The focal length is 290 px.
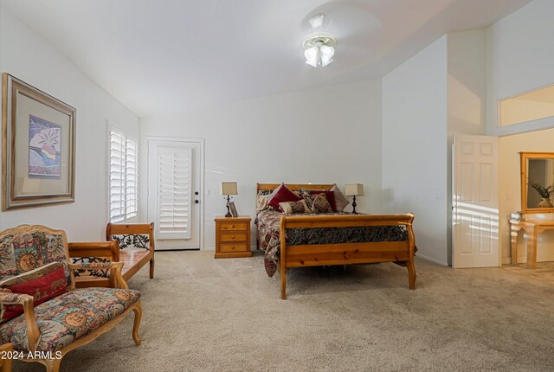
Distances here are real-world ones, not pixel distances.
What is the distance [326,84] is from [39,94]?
459cm

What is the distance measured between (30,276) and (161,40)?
2290mm

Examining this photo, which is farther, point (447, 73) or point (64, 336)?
point (447, 73)

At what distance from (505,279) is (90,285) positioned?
4779 millimetres

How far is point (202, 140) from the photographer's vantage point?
213 inches

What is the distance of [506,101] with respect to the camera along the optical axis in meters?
4.46

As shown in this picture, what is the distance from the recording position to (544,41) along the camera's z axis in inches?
145

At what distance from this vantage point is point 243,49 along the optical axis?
3396mm

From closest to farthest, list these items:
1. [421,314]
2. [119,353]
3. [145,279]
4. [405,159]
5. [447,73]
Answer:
[119,353]
[421,314]
[145,279]
[447,73]
[405,159]

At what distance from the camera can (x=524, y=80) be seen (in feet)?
13.0

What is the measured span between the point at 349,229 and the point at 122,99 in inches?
149

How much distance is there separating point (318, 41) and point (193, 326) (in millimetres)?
3408

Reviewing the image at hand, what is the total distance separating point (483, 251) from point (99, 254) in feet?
16.6

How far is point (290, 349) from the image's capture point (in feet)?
6.96

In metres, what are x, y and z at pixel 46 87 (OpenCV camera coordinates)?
(-2.09, -0.89, 2.60)

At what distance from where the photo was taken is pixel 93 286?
7.93ft

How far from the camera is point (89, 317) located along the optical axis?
170 centimetres

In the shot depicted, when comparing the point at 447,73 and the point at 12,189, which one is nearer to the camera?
the point at 12,189

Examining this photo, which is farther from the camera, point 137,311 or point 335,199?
point 335,199

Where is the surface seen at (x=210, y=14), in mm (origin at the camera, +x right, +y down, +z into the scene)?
(-592, -1536, 2570)

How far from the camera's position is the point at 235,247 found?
4930 millimetres

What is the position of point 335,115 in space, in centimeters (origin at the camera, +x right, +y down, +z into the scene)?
(119, -144, 587)

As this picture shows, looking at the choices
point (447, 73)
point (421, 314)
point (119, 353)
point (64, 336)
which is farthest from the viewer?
point (447, 73)
